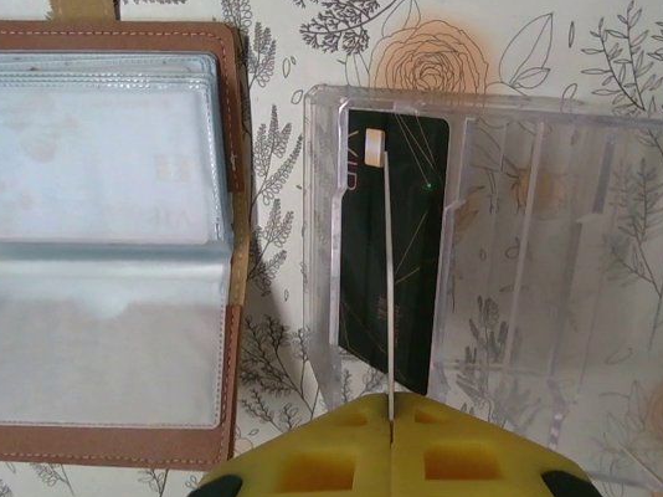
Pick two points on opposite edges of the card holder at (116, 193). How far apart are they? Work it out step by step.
Actual size ≈ 15.2 cm
Edges: (116, 22), (116, 464)
Size in pixels = 464 − 22 = 442 px
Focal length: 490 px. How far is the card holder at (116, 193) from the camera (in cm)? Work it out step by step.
Distance = focal length × actual size / size in pixels = 490 × 15.2 / 442 = 16.9 cm
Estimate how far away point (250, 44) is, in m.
0.165
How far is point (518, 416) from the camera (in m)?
0.205
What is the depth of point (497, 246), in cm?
18.3
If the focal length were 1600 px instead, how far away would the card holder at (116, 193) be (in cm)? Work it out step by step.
Distance = focal length × actual size / size in pixels = 1600 × 15.2 / 442 = 55.0 cm
